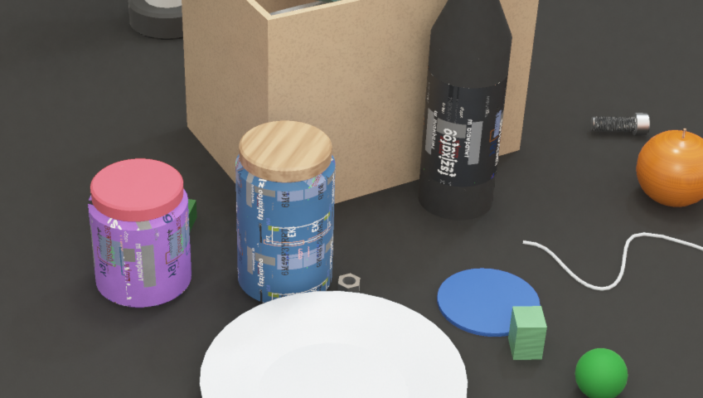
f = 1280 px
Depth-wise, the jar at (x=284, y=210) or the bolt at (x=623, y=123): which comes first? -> The jar.
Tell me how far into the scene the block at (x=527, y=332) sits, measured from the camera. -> 1.09 m.
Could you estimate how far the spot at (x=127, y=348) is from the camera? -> 1.10 m.
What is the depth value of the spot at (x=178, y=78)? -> 1.48 m.
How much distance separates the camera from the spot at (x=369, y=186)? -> 1.30 m.
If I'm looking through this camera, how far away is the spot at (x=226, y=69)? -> 1.25 m.
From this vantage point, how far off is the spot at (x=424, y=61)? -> 1.25 m.
